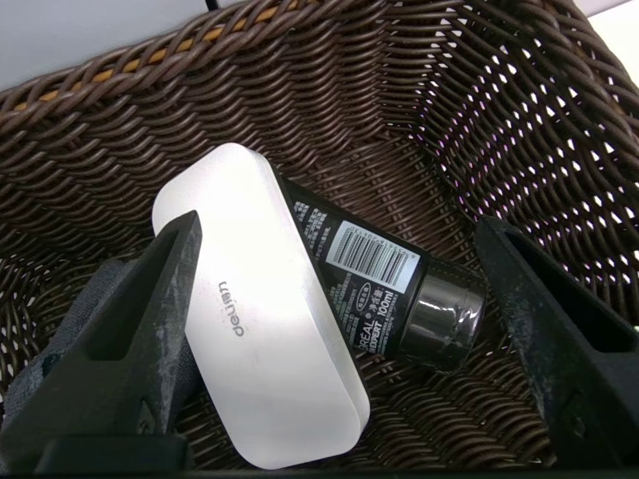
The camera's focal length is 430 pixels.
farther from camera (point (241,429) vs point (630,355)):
point (241,429)
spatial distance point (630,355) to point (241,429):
13.0 cm
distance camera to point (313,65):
18.2 cm
